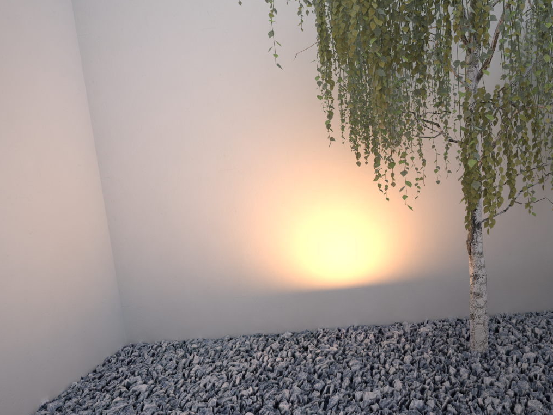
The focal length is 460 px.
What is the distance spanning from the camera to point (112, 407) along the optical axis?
259 centimetres

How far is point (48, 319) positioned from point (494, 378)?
2.42 m

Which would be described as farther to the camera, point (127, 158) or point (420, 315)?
point (127, 158)

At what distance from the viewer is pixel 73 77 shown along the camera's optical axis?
329 centimetres

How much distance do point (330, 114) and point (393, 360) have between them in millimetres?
1481

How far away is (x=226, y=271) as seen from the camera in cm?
333

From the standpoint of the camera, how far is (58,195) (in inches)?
120

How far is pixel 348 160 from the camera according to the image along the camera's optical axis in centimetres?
307

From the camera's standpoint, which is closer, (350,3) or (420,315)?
(350,3)

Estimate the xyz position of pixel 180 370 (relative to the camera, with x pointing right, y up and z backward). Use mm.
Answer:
(-541, -983, -2952)

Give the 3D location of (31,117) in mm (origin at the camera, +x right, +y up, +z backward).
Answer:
(-1253, 464, -2922)

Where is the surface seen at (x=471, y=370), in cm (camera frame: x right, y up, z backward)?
(104, -88, -226)

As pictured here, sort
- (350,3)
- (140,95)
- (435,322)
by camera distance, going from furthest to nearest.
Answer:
(140,95) > (435,322) > (350,3)

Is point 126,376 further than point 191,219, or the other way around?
point 191,219

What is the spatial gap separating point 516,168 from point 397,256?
1000mm

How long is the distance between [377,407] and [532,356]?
951 mm

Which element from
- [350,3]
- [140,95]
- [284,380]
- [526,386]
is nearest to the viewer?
[350,3]

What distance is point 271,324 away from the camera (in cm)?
331

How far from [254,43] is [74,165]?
1.30m

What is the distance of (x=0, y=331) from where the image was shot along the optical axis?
2.58m

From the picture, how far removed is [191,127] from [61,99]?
693 millimetres

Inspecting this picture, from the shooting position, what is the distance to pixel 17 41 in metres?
2.89

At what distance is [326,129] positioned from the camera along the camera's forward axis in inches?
121
